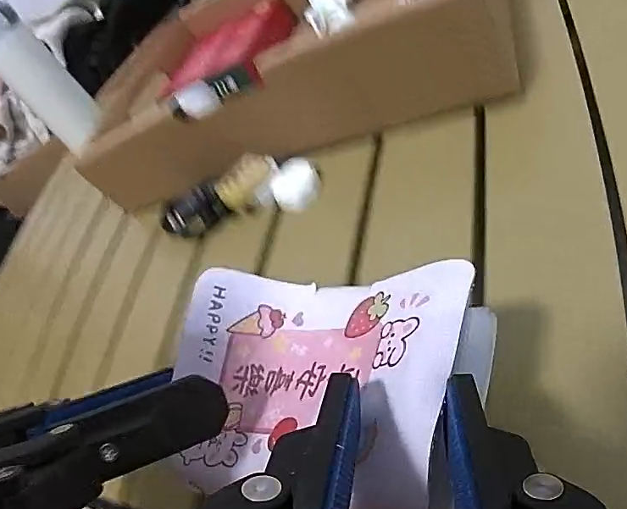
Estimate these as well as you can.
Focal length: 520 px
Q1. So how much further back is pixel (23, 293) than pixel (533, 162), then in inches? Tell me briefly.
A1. Looks like 10.2 inches.

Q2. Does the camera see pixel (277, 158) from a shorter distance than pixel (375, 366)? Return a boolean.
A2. false

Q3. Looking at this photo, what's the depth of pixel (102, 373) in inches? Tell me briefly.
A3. Pixel (102, 373) sits about 12.0 inches away.

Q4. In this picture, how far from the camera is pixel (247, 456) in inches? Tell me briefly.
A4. Maybe 6.0 inches.

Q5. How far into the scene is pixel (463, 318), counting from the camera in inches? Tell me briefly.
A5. Approximately 4.8 inches.

